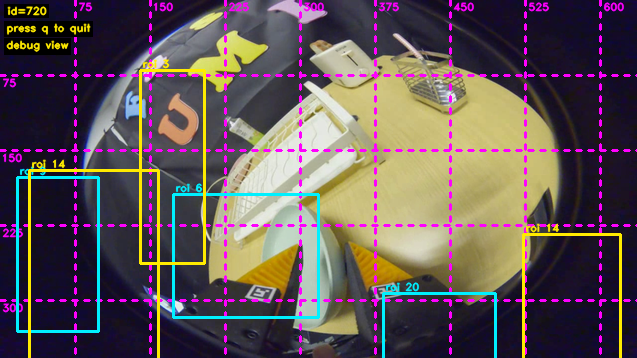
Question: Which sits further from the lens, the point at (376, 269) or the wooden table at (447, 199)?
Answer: the wooden table at (447, 199)

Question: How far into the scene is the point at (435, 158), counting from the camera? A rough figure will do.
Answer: 156 millimetres

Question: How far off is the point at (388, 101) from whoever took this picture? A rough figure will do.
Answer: 273 millimetres

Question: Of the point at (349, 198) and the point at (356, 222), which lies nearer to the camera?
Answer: the point at (356, 222)

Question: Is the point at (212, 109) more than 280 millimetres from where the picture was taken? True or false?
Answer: true

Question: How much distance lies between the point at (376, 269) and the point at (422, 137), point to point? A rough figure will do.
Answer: 195 millimetres

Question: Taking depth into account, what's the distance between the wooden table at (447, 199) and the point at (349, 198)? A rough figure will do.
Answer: 127 millimetres

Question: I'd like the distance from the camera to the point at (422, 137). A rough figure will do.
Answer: 182 millimetres

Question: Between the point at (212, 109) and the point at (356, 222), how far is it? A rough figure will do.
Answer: 863 millimetres

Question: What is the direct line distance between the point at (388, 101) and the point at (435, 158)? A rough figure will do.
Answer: 201 millimetres

